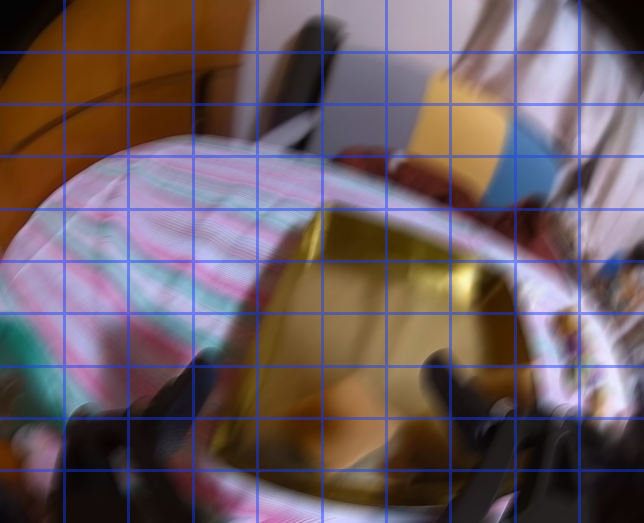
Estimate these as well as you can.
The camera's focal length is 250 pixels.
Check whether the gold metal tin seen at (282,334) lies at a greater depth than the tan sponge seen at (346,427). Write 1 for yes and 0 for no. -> 1
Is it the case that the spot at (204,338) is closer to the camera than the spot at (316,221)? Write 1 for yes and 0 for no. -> 1
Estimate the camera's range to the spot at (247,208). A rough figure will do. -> 32 centimeters
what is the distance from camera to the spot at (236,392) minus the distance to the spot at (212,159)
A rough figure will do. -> -27 centimeters
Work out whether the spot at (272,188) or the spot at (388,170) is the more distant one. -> the spot at (388,170)
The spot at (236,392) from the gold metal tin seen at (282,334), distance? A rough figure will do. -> 8 centimeters
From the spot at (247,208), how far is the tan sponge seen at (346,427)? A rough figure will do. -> 29 centimeters
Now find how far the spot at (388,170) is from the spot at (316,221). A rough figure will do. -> 65 centimeters
